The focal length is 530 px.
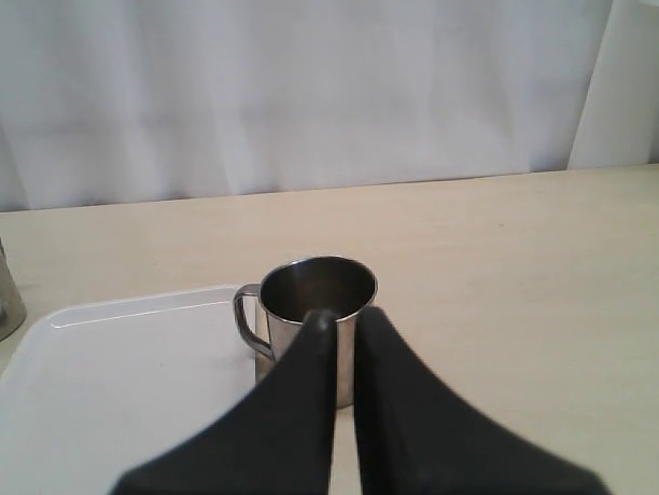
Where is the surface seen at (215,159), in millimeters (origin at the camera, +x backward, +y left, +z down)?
(-687, 148, -115)

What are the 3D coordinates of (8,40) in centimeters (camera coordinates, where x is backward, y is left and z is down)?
(-59.4, 36.3, -23.4)

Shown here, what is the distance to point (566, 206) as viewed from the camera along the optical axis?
630 millimetres

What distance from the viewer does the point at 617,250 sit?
539mm

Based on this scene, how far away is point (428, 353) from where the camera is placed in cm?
42.5

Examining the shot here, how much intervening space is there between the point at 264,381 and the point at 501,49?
2.088 ft

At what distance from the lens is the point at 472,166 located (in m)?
0.71

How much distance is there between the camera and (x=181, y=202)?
2.342ft

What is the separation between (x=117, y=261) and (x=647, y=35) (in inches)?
26.16

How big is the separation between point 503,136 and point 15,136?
61.6 cm

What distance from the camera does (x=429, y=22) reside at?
1.983 ft

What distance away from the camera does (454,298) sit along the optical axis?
485 mm

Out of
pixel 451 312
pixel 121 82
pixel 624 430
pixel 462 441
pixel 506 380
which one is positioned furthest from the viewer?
pixel 121 82

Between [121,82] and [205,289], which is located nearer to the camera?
[205,289]

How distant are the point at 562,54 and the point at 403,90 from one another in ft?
0.63

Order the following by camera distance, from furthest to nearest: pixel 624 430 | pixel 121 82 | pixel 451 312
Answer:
pixel 121 82, pixel 451 312, pixel 624 430

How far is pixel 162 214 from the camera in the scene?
0.68 m

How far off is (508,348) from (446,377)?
0.06 m

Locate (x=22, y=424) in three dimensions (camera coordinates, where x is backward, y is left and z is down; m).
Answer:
(-0.389, 0.221, 0.127)

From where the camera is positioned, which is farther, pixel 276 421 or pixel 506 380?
pixel 506 380

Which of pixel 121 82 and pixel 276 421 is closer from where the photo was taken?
pixel 276 421

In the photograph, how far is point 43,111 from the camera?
25.28 inches

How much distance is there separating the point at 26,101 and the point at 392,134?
0.45 metres
